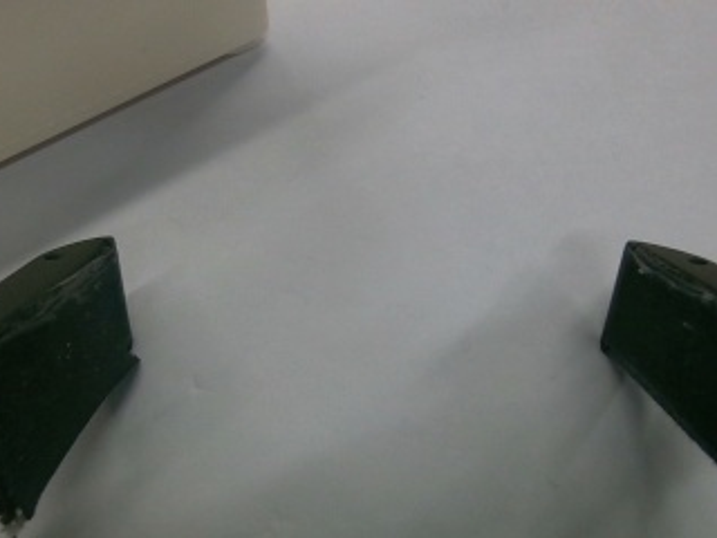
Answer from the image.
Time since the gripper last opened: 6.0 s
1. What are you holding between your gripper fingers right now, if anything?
I'm not holding anything; the space between my fingers is empty.
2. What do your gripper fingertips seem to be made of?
They seem to be made of a dark plastic or rubber.
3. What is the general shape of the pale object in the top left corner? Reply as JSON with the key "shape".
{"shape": "box-like"}
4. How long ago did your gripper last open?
My gripper last opened 6.0 s ago.
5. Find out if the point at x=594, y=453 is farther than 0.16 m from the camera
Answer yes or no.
no
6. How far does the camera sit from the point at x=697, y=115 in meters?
0.129 m
